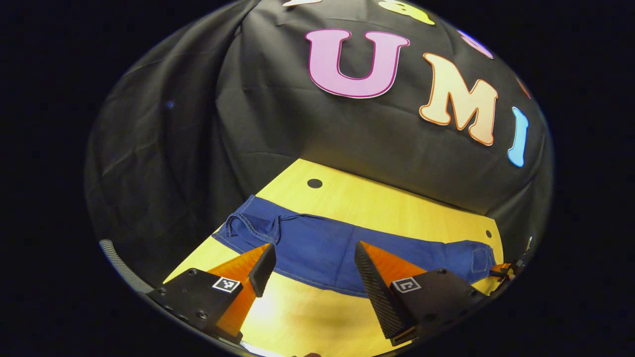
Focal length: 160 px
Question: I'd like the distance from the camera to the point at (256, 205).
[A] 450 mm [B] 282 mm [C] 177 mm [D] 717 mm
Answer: A

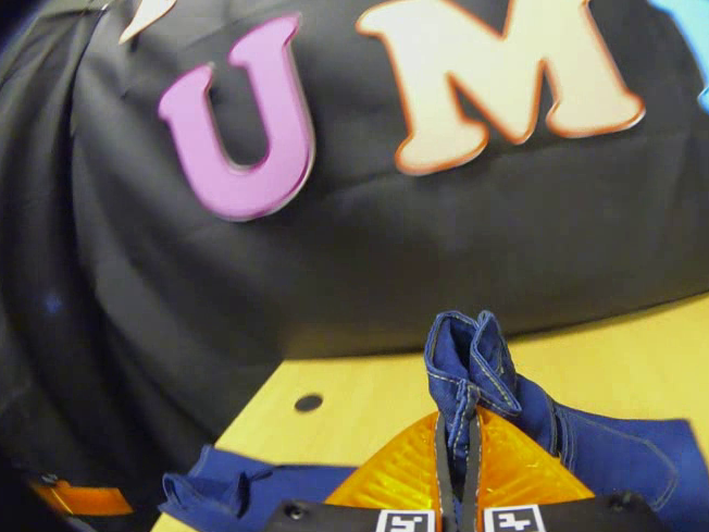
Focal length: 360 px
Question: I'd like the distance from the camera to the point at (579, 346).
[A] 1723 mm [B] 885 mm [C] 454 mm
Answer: C

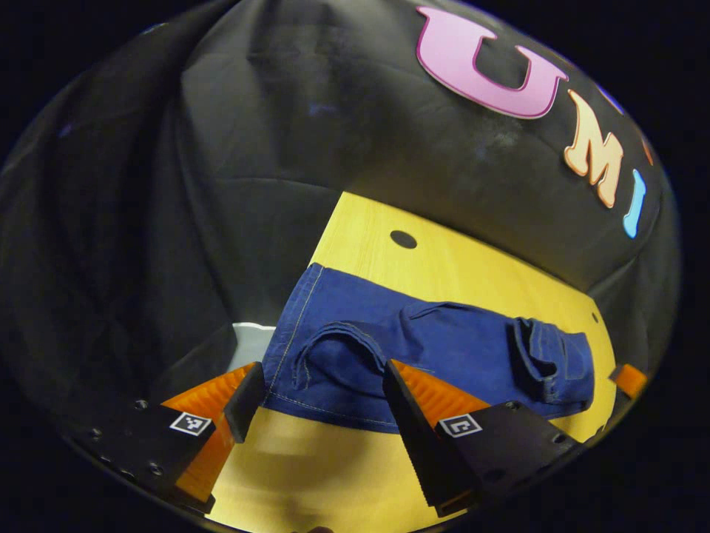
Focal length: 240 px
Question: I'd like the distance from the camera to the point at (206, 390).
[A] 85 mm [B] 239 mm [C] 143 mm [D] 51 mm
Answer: A

